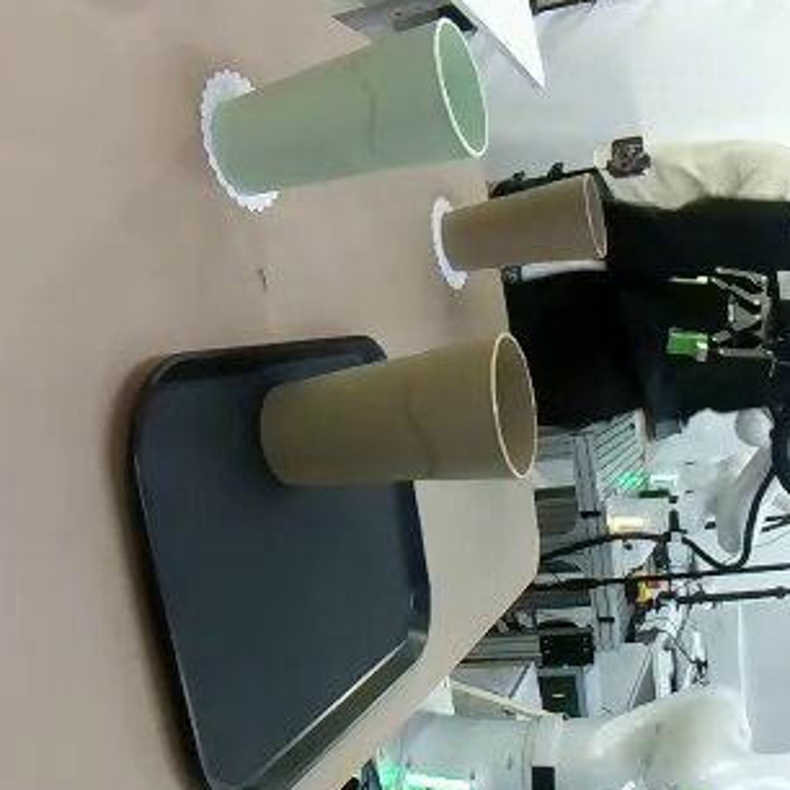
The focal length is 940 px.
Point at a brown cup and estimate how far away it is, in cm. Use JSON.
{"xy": [447, 414], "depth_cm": 51.8}
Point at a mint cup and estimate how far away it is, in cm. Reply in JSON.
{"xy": [404, 101], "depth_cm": 49.7}
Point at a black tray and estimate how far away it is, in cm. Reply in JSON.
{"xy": [287, 587], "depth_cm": 59.4}
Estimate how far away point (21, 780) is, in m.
0.37
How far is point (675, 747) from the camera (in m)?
0.94
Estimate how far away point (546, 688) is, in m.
2.91
